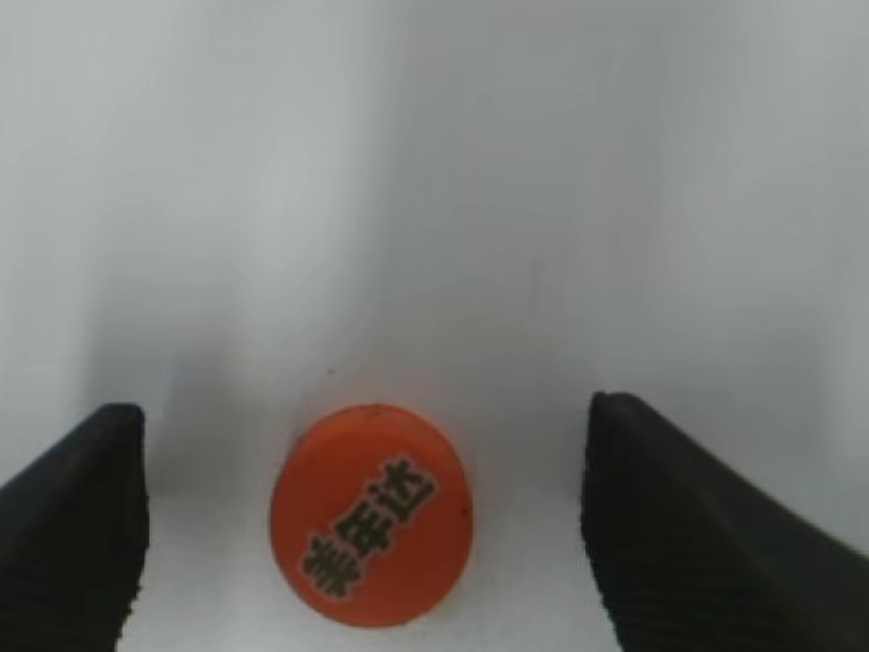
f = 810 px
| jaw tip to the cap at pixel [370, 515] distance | 0.5 in |
